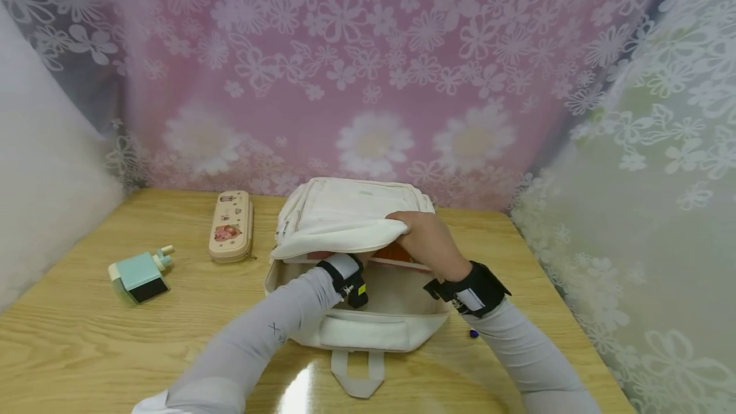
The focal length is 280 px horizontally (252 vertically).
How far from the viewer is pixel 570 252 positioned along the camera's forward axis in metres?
0.57

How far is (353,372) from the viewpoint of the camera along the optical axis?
1.403 ft

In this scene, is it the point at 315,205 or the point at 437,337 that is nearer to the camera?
the point at 437,337

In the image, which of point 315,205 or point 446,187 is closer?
point 315,205

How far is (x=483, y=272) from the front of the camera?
13.42 inches

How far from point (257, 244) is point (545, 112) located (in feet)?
2.28

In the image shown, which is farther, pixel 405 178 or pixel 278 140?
pixel 405 178

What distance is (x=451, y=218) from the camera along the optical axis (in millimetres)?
761

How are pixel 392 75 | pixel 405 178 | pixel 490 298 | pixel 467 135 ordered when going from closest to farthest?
pixel 490 298 → pixel 392 75 → pixel 467 135 → pixel 405 178

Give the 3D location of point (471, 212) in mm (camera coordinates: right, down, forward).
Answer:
(312, 16, 795)

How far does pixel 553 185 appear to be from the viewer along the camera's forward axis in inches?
24.96

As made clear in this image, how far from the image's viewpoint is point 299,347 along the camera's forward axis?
0.45 metres

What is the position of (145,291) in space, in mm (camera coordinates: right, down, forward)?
(-366, 156, 465)

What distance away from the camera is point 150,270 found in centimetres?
47.2

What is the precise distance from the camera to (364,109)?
1.916 feet

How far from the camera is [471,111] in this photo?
586mm

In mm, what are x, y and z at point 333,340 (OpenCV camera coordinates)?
(-45, 223, 419)

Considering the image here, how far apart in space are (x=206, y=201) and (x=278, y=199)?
17.5 cm

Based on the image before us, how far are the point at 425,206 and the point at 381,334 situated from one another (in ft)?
1.12

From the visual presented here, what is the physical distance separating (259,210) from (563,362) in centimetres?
64.9

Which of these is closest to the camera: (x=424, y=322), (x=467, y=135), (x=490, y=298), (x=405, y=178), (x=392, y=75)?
(x=490, y=298)

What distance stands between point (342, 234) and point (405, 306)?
23.9 cm

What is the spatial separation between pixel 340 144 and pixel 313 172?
11.7cm
